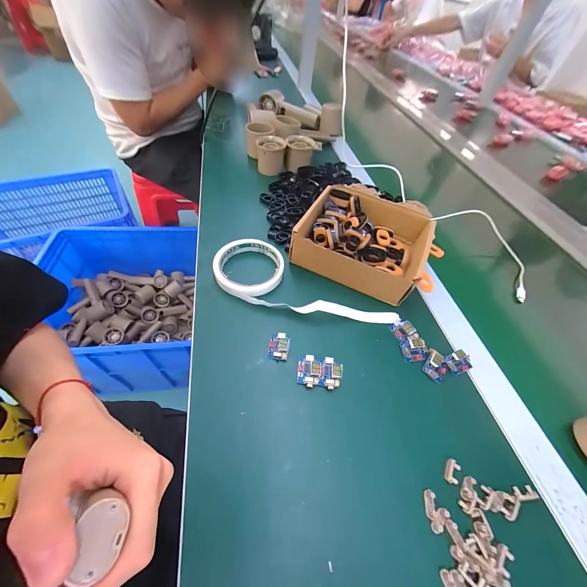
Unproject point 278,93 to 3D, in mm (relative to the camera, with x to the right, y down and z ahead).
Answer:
(-37, -480, 616)

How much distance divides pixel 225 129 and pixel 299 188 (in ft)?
1.006

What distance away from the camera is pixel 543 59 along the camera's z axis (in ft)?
3.884

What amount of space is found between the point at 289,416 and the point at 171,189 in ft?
2.899

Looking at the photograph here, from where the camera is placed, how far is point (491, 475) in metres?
0.230

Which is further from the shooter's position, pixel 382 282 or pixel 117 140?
pixel 117 140

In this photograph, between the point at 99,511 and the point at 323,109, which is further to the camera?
the point at 323,109

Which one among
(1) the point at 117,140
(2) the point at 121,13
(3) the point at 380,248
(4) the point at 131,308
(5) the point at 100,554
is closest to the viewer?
(5) the point at 100,554

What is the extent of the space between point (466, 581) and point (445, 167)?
131.3 cm

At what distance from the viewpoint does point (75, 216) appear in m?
1.099

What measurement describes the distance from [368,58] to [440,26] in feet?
1.401

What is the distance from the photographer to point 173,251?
97.4 cm

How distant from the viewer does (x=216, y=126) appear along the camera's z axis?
604mm

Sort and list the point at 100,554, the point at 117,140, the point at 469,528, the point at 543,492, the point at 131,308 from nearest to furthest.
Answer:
the point at 100,554
the point at 469,528
the point at 543,492
the point at 117,140
the point at 131,308

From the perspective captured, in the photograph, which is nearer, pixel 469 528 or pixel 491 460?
pixel 469 528

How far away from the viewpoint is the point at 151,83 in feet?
2.175

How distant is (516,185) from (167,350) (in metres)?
1.374

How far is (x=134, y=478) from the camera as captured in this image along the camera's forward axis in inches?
6.25

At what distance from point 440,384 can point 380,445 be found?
0.321 ft

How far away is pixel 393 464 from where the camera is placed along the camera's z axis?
0.759 ft

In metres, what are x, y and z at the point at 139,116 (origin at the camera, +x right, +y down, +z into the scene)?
(-0.421, -0.483, 0.703)

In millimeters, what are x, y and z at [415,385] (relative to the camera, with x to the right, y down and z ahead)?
(133, 100, 279)

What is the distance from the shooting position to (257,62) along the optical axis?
78.3cm
